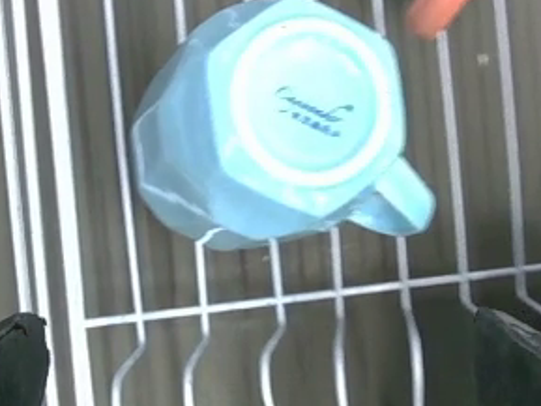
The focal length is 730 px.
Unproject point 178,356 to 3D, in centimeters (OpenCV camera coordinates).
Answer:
(-4.1, 6.9, 32.4)

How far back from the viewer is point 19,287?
0.306 metres

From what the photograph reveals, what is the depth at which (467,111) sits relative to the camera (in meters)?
0.367

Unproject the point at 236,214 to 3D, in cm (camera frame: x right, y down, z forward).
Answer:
(-1.0, 0.4, 21.7)

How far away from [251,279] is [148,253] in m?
0.049

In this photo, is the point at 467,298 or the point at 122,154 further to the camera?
the point at 467,298

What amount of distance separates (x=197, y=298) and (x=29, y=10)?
0.474ft

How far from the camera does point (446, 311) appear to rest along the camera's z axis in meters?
0.359

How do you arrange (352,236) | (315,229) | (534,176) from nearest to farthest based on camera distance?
(315,229) < (352,236) < (534,176)

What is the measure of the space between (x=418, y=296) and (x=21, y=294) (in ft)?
0.605

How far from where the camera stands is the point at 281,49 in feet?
0.674

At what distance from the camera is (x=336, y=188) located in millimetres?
210

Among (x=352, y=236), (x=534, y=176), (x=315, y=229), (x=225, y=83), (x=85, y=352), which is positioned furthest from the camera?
(x=534, y=176)

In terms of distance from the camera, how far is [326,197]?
20.9 cm

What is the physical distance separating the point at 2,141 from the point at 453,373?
237 millimetres

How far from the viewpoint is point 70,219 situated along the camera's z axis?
0.311 m

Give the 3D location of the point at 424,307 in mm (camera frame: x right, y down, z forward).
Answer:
(75, 51, 356)

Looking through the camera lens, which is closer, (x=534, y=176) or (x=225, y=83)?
(x=225, y=83)

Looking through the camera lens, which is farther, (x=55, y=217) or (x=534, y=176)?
(x=534, y=176)

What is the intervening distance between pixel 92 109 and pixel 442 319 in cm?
19.3

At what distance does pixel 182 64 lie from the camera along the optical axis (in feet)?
0.722

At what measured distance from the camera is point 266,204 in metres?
0.209

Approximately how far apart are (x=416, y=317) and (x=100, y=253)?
0.504 feet
